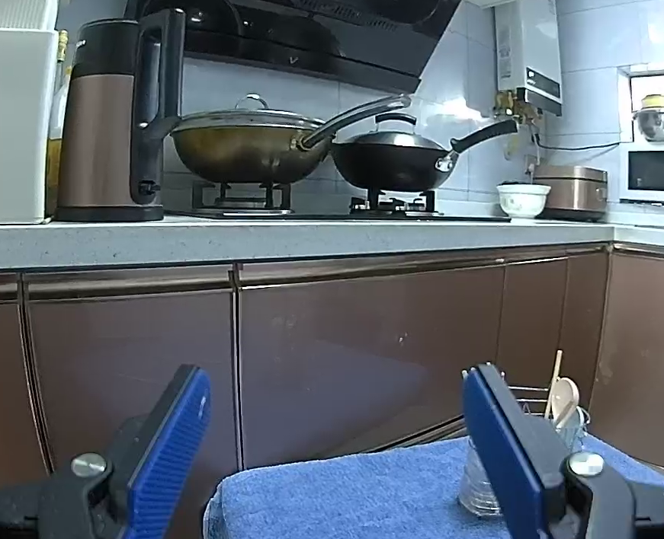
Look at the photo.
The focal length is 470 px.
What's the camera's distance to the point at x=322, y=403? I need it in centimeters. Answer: Roughly 67.0 centimeters.
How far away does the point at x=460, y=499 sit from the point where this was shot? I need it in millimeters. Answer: 520 millimeters or so.
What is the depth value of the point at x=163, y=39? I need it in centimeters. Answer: Depth: 47.2 centimeters.
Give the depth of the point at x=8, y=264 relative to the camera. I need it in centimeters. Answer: The camera is 40.2 centimeters from the point at x=8, y=264.
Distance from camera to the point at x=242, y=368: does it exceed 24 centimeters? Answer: Yes.
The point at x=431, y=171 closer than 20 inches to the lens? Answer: No.
